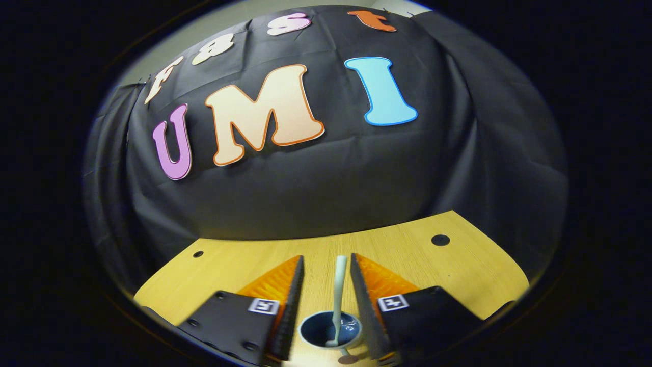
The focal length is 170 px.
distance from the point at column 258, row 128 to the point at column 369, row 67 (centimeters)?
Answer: 43.9
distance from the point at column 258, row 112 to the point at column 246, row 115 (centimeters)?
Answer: 4.3
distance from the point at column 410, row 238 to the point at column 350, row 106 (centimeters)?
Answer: 46.9
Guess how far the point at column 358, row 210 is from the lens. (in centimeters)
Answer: 50.3
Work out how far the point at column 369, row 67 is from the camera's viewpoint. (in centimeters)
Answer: 39.2
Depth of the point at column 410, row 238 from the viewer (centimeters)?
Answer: 39.4
